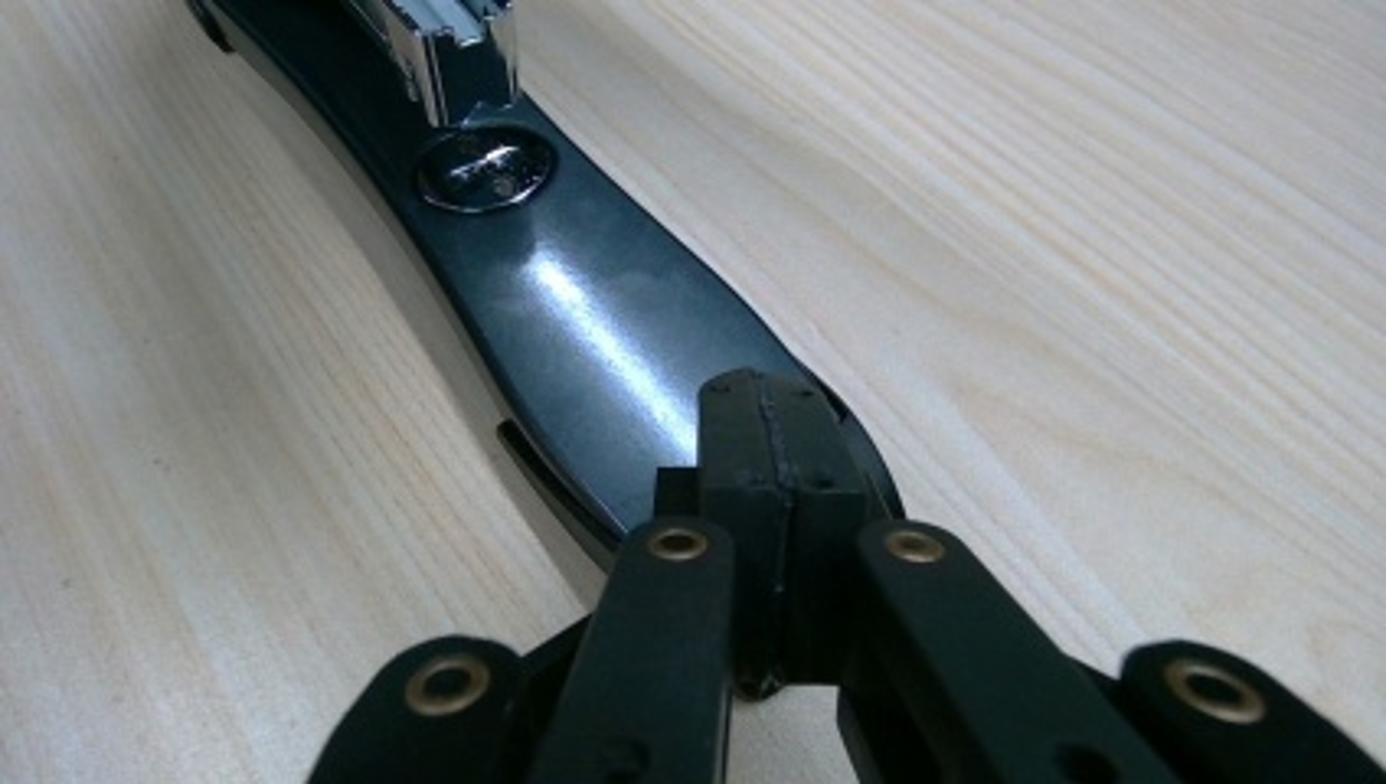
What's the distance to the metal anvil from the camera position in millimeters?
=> About 145 mm.
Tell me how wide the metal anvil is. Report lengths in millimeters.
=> About 26 mm.
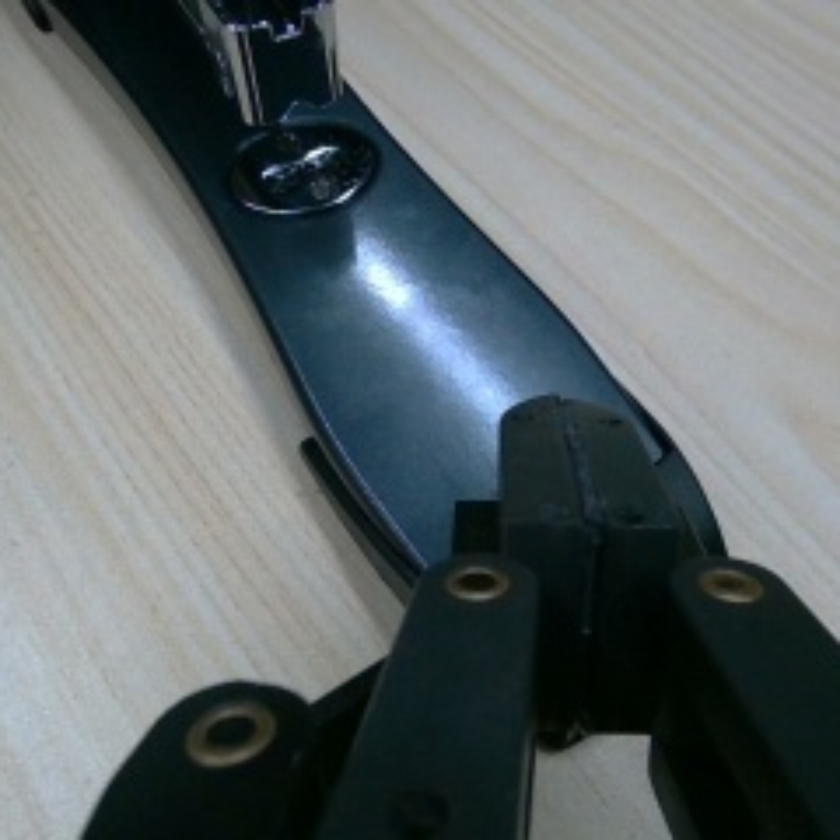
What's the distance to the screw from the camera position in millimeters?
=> About 147 mm.
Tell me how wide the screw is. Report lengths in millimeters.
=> About 27 mm.
